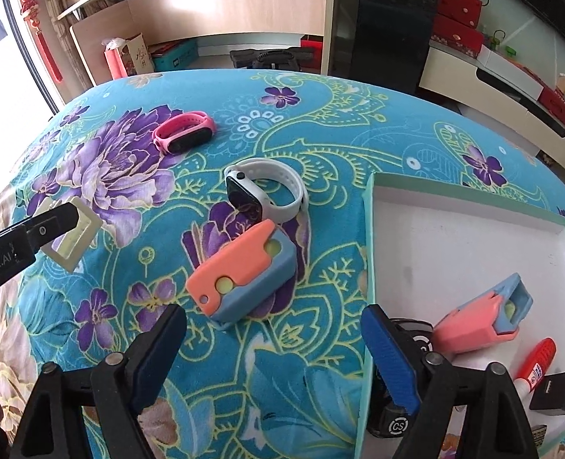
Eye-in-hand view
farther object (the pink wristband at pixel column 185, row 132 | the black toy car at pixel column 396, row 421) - the pink wristband
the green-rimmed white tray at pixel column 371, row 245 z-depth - 14 cm
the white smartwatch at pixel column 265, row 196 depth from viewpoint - 16 cm
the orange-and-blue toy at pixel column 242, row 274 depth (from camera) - 14 cm
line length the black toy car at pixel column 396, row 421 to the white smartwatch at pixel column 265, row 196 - 16 cm
